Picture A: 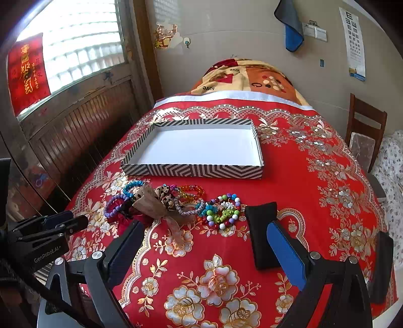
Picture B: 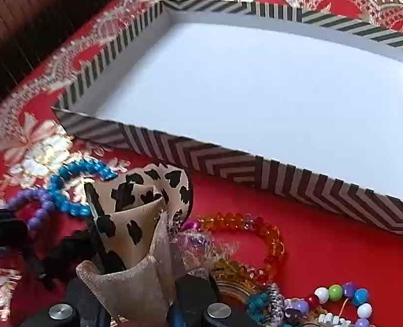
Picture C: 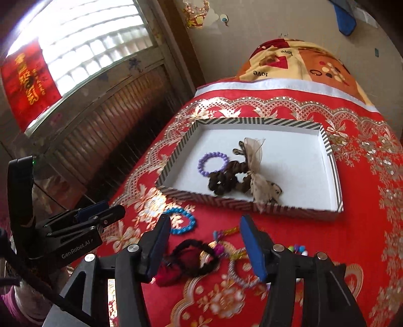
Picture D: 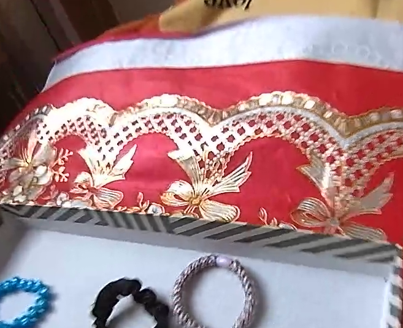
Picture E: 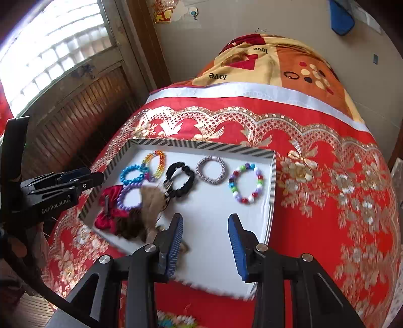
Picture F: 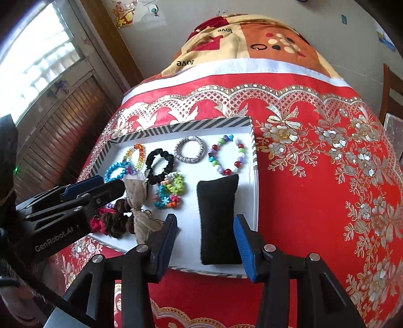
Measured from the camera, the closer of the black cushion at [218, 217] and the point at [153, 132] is the black cushion at [218, 217].
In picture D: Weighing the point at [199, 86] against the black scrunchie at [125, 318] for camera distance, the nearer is the black scrunchie at [125, 318].
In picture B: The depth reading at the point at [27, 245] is 185 millimetres.
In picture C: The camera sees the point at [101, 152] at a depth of 432 millimetres.
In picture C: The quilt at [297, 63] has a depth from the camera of 378 millimetres.
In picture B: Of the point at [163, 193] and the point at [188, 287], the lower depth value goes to the point at [188, 287].
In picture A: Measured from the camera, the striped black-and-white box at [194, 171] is 324 millimetres away.
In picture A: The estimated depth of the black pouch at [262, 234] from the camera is 203 millimetres.
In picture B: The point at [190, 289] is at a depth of 87 millimetres.
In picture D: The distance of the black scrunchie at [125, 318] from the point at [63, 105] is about 271 millimetres.
